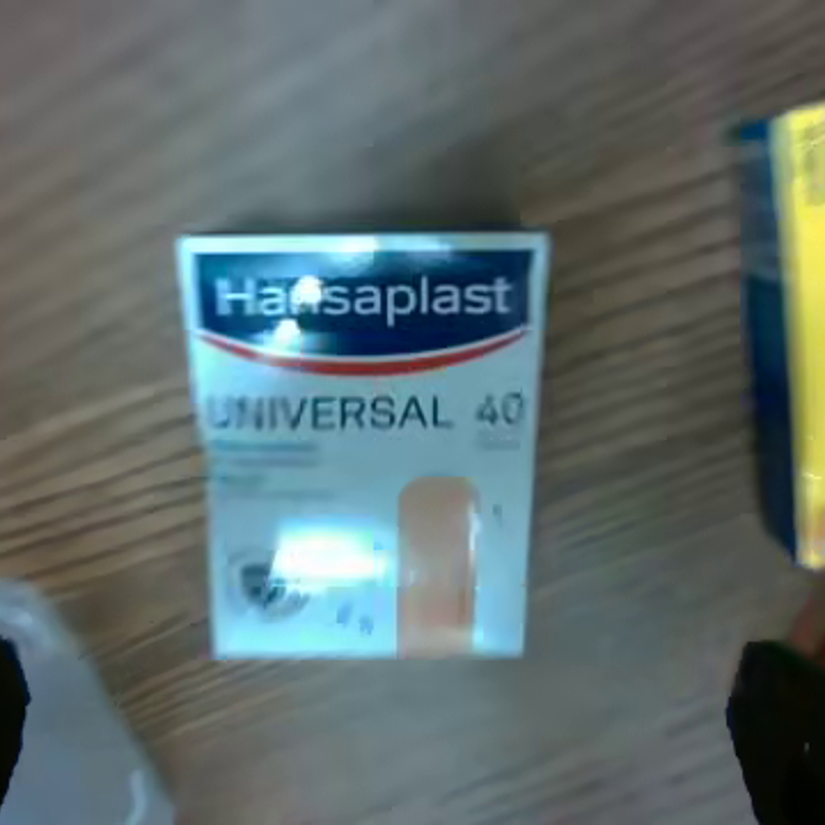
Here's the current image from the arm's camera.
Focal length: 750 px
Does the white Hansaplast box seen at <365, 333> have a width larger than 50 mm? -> Yep.
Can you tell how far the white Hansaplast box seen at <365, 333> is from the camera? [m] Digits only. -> 0.163
